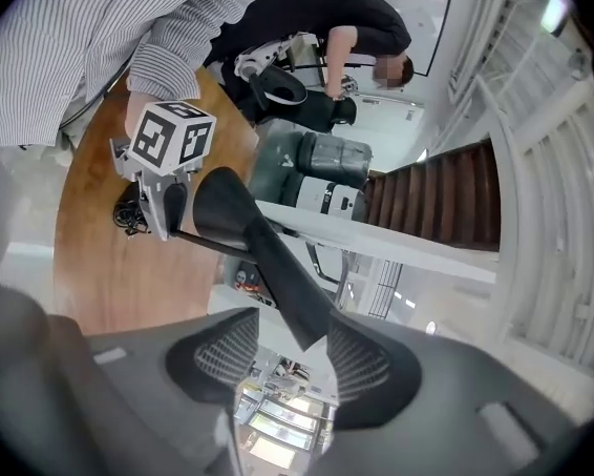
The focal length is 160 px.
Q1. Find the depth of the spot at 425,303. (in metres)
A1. 4.44 m

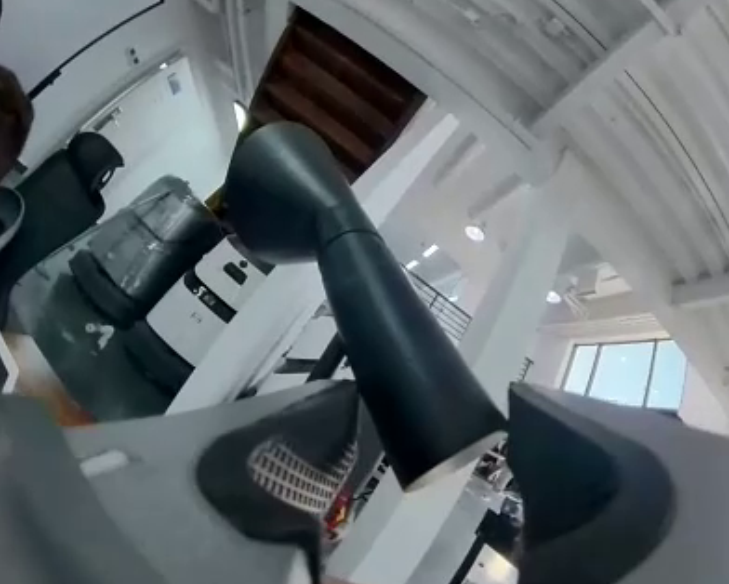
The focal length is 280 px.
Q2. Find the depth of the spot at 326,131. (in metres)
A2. 2.04 m

